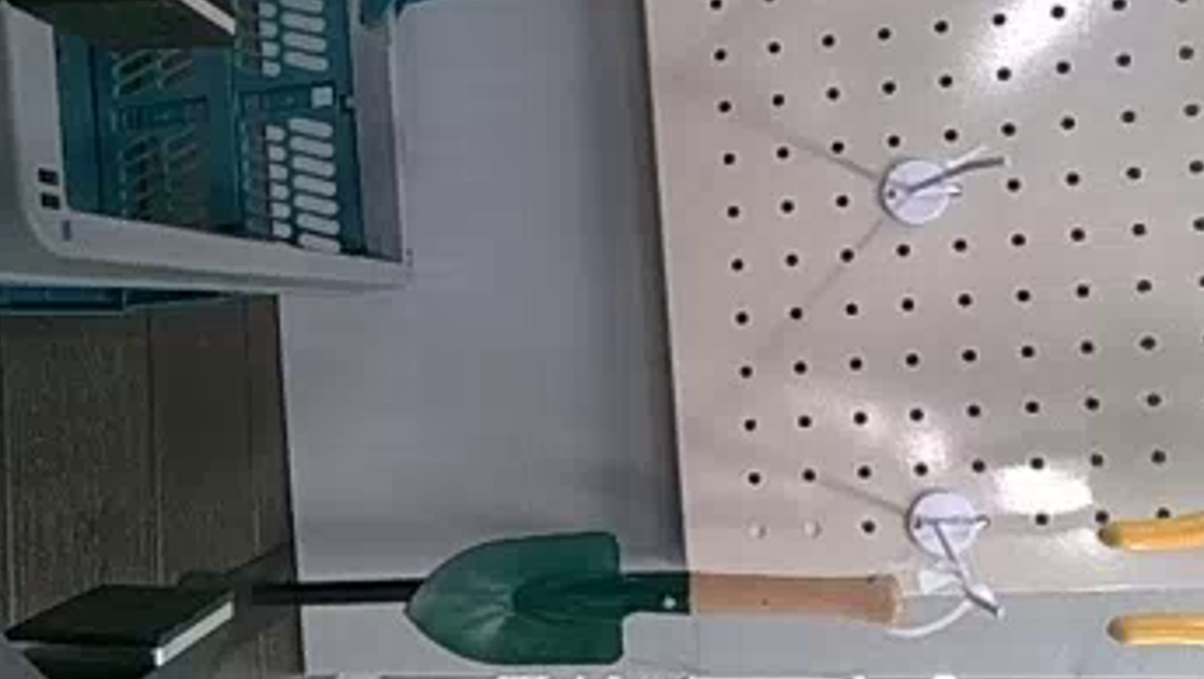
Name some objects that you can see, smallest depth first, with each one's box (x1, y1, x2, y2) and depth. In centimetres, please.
- green garden trowel: [382, 532, 900, 665]; 32.6 cm
- white hook: [878, 150, 1008, 228]; 39.2 cm

